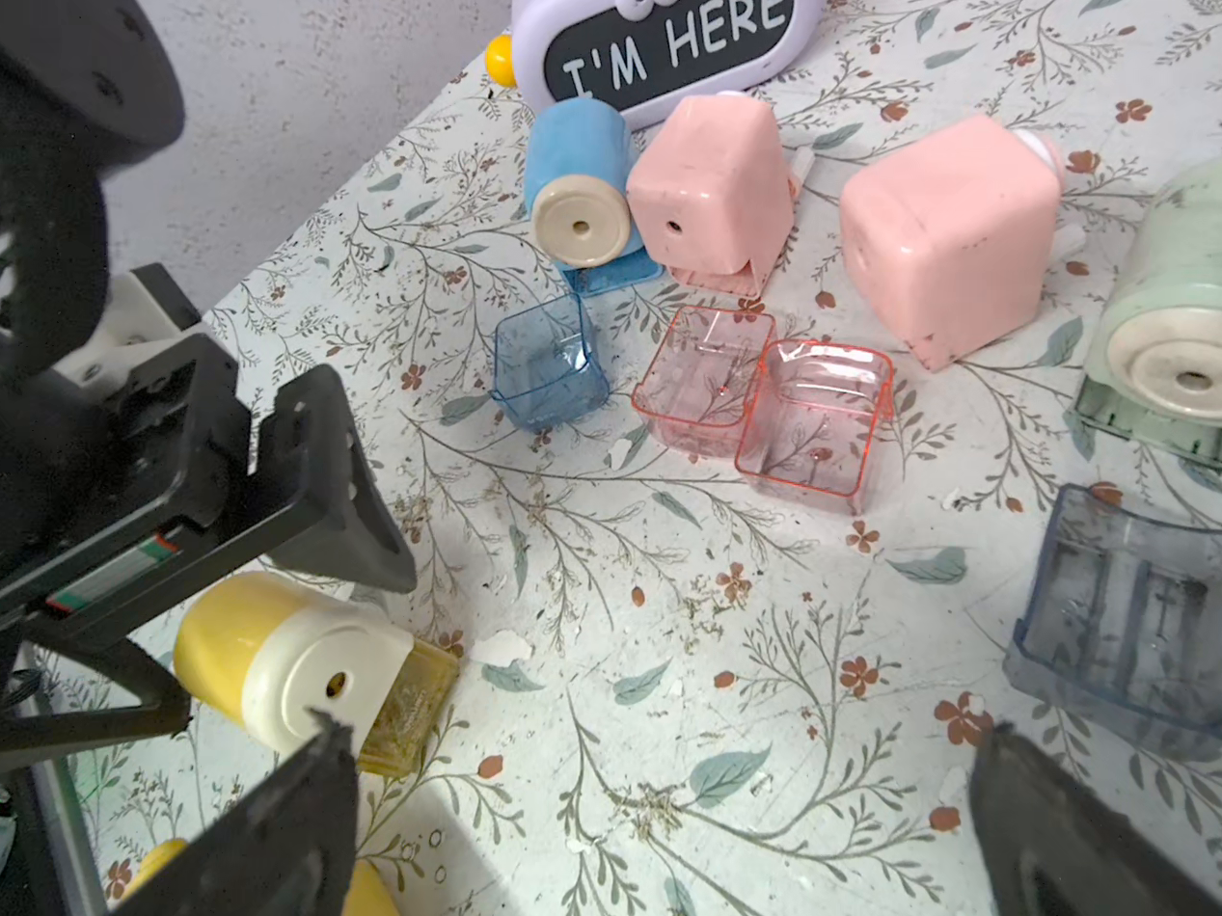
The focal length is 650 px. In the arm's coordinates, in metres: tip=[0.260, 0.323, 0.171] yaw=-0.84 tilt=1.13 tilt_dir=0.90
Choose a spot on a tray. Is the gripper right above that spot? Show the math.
Tray: at (409, 711)
Going straight down, the gripper lands at: (826, 859)
Gap right in the image ≈ -0.156 m
Gap up in the image ≈ 0.047 m
Image right, in the arm's axes = (cos(yaw), sin(yaw)) = (cos(-0.84), sin(-0.84)) = (0.667, -0.745)
Image up, in the arm's axes = (-sin(yaw), cos(yaw)) = (0.745, 0.667)
Move = gap right × image right + gap up × image up = -0.156 × (0.667, -0.745) + 0.047 × (0.745, 0.667) = (-0.069, 0.148) m
New position = tip + move = (0.260, 0.323) + (-0.069, 0.148) = (0.191, 0.471) m
Distance to move = √((-0.069)² + 0.148²) = 0.163 m
Lined up (within 0.02 m)? 0.163 ≥ 0.02, so no
